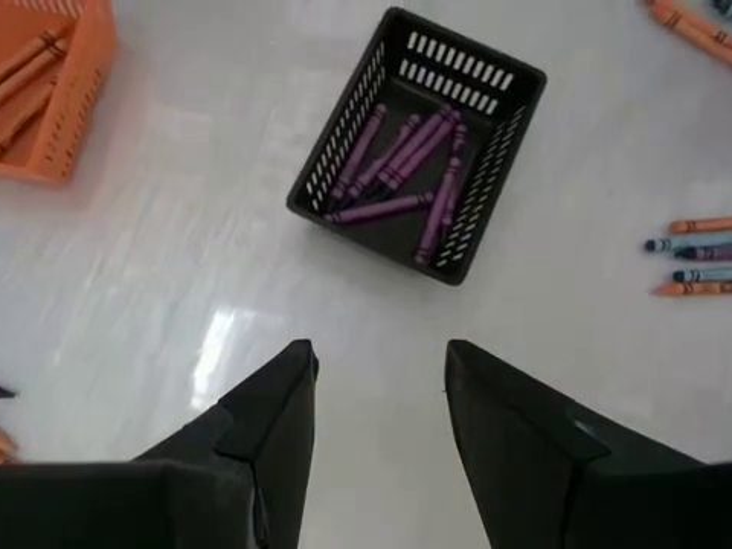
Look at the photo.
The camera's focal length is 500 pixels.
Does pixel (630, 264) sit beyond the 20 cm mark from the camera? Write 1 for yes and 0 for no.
1
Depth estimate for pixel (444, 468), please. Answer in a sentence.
Pixel (444, 468) sits 31.3 cm from the camera.
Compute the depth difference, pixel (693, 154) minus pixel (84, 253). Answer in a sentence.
The camera's distance to pixel (693, 154) is greater than its distance to pixel (84, 253) by 6.5 cm.
